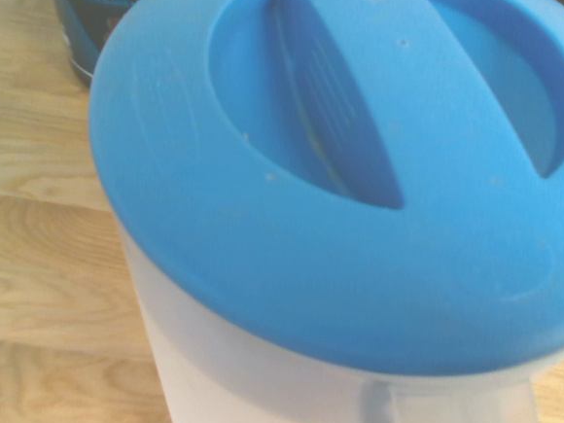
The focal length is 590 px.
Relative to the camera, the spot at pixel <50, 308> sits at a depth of 13.9 inches.
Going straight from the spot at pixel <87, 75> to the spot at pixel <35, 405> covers 9.2 inches.
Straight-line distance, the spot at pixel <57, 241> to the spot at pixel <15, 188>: 2.1 inches.
